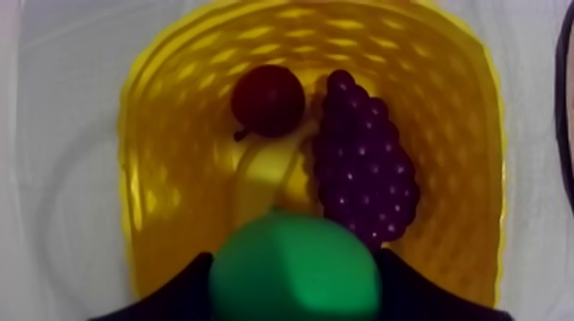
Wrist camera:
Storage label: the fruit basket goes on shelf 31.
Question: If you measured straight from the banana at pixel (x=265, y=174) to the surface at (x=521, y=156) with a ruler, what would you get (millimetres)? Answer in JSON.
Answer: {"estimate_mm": 215}

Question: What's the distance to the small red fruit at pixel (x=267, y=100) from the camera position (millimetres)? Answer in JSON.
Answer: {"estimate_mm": 218}

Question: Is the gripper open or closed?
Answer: Closed around a green object.

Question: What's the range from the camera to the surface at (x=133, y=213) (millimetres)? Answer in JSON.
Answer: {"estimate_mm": 163}

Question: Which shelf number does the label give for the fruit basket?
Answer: The label says the fruit basket goes on shelf 31.

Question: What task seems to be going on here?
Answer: The gripper seems to be moving a green object into or out of a yellow basket of fruit.

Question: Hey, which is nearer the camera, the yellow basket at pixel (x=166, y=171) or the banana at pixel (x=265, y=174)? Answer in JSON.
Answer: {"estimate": "yellow basket"}

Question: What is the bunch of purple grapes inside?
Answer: The purple grapes are inside the yellow basket.

